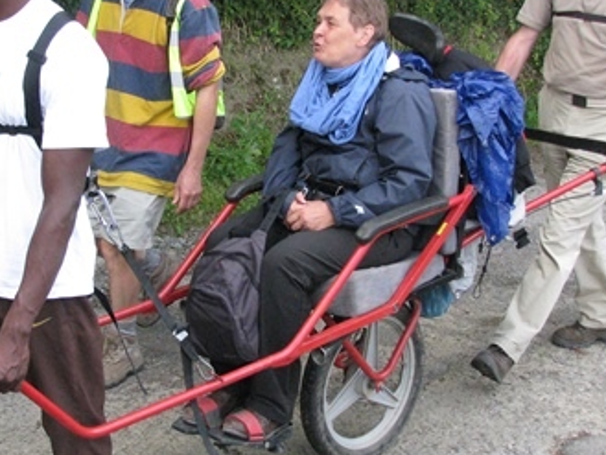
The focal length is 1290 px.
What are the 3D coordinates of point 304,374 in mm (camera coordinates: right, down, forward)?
(6, 511, 4491)

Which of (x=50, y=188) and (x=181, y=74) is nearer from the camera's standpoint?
(x=50, y=188)

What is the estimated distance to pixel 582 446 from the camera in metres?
4.98

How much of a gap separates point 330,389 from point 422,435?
456 mm

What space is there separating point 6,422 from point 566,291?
297cm

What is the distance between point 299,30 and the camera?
9.09 meters

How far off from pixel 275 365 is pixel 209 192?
360 centimetres

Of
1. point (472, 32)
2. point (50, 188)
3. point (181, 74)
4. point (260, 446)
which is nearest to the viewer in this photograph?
point (50, 188)

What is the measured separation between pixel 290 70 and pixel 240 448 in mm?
4614

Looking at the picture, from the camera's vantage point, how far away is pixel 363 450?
186 inches

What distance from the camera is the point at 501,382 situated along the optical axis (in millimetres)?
5462

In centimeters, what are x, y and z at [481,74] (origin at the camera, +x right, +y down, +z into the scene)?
(65, -56, 473)

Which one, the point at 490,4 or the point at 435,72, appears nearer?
the point at 435,72

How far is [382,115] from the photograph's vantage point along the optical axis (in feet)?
14.5

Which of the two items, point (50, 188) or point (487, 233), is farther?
point (487, 233)

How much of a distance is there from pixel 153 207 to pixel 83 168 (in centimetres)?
184

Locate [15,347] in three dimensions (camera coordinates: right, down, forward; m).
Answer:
(-0.74, 0.31, 3.31)

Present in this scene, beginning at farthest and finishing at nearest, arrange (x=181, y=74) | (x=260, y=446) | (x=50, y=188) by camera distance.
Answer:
1. (x=181, y=74)
2. (x=260, y=446)
3. (x=50, y=188)

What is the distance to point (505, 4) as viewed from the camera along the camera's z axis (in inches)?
428

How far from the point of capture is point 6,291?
349 centimetres

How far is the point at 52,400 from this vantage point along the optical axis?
363 centimetres

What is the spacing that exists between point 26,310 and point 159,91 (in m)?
1.93

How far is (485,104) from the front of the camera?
4607 mm
